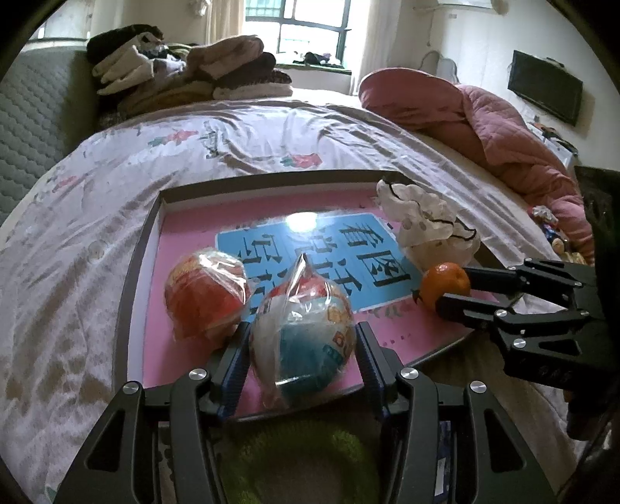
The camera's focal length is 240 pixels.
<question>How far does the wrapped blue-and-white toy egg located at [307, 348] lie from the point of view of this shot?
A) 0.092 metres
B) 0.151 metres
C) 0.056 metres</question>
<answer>A</answer>
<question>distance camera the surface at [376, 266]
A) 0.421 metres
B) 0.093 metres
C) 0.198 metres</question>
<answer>C</answer>
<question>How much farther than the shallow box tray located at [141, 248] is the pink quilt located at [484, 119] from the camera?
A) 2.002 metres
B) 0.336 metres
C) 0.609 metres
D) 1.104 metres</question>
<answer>B</answer>
